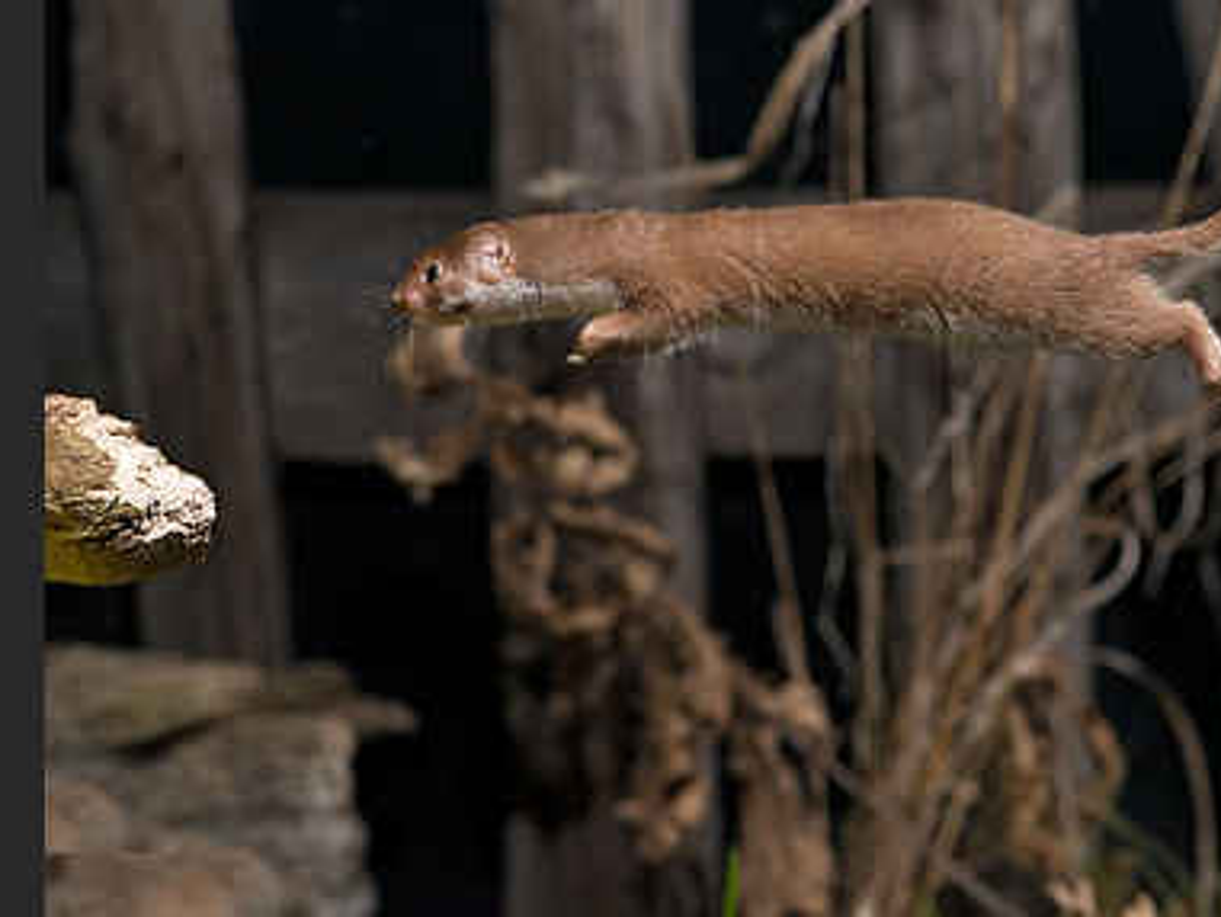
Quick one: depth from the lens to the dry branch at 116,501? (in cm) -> 62.3 cm
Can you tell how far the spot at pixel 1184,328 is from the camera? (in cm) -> 61.1 cm
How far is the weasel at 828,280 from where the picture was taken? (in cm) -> 62.2 cm
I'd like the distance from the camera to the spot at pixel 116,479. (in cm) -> 62.4 cm
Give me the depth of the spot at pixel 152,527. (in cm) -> 62.1 cm
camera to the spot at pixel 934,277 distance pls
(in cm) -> 61.7 cm
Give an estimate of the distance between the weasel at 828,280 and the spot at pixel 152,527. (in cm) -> 17.2 cm
